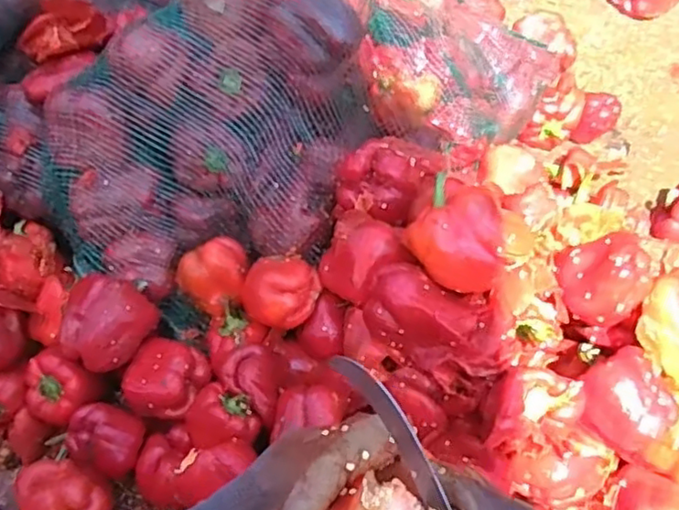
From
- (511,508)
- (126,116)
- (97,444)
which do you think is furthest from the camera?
(126,116)

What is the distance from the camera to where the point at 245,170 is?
0.75 m

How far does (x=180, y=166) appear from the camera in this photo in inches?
29.63

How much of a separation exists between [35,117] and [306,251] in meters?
0.38

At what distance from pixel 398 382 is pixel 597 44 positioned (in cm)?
91.0

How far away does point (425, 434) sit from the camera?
1.982ft

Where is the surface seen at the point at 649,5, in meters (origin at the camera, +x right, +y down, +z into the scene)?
(0.586, -0.470, 1.289)

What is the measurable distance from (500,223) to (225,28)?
15.37 inches

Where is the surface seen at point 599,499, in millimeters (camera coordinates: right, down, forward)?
(268, 253, 661)

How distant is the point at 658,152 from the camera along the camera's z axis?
1088 mm

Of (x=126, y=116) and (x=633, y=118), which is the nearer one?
(x=126, y=116)

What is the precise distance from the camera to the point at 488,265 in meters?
0.59

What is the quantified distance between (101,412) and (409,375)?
341 mm

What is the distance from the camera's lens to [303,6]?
27.32 inches

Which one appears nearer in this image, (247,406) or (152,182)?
(247,406)

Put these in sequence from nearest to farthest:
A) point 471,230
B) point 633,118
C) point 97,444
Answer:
point 471,230 < point 97,444 < point 633,118

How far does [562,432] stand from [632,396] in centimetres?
6.8

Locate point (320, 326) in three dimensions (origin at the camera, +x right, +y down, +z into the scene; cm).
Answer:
(-2.1, 7.9, 69.9)

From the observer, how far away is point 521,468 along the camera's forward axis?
1.917 feet

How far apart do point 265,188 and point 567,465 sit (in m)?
0.43

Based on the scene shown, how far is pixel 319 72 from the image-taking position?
2.384 ft

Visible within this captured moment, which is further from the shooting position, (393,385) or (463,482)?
(393,385)

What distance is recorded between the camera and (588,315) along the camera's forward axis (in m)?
0.61
